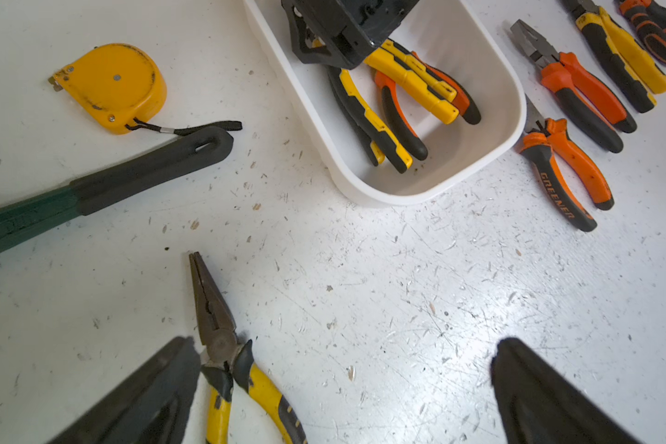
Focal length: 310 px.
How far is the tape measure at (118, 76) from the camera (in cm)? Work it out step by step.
Real size ≈ 5.8 cm
Opposite edges: (89, 114), (140, 49)
Apparent size = √((140 - 89)² + (114 - 49)²) = 83 px
Depth = focal length × real size / apparent size = 310 × 5.8 / 83 = 21.7 cm
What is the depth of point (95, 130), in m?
0.233
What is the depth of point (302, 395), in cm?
20.9
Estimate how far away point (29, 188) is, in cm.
21.4
